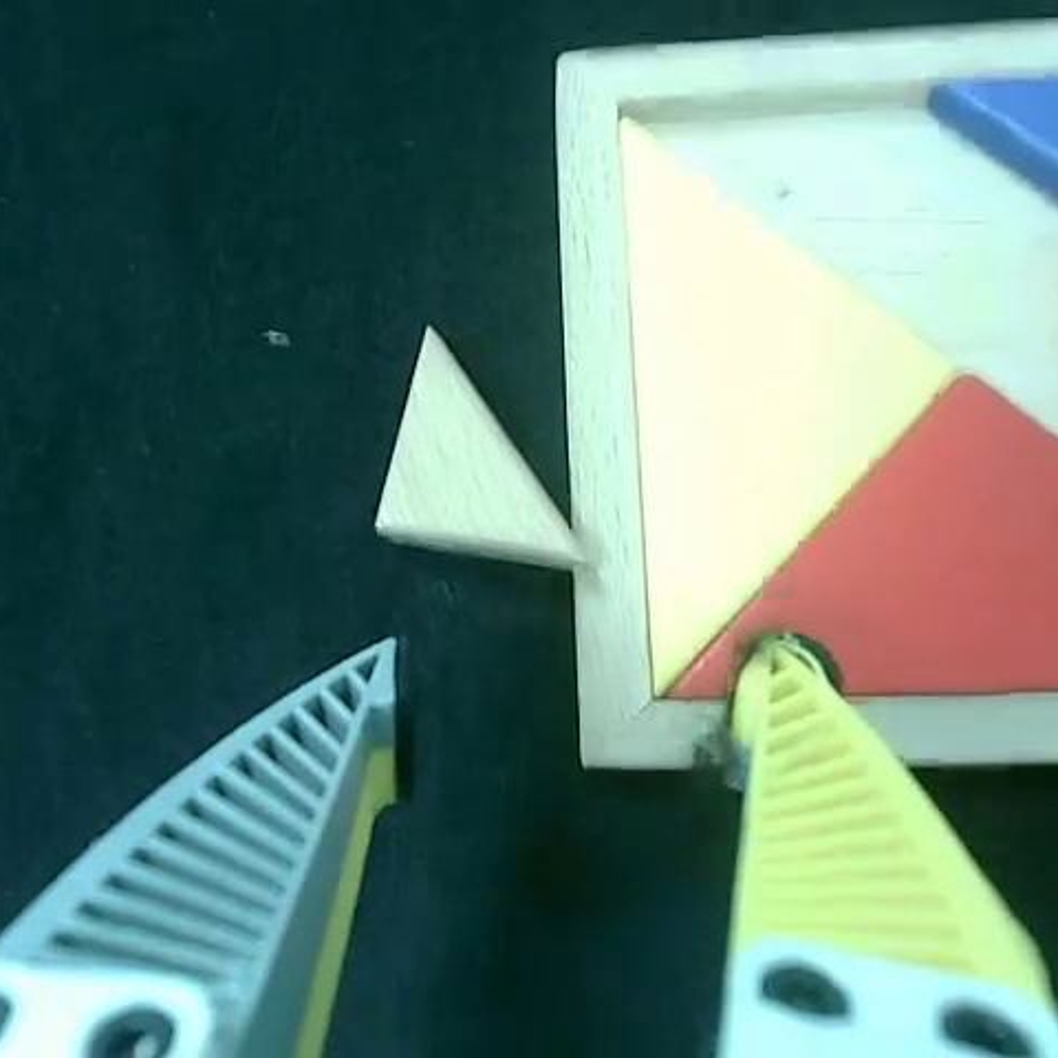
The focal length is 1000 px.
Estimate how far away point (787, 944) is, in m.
0.077
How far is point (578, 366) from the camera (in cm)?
16.0
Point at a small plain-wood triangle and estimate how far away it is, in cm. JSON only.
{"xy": [457, 472], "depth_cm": 15.3}
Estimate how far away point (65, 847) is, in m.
0.151
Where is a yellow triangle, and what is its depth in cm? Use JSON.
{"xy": [743, 417], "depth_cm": 15.4}
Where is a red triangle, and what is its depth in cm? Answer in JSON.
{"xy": [966, 552], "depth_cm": 14.5}
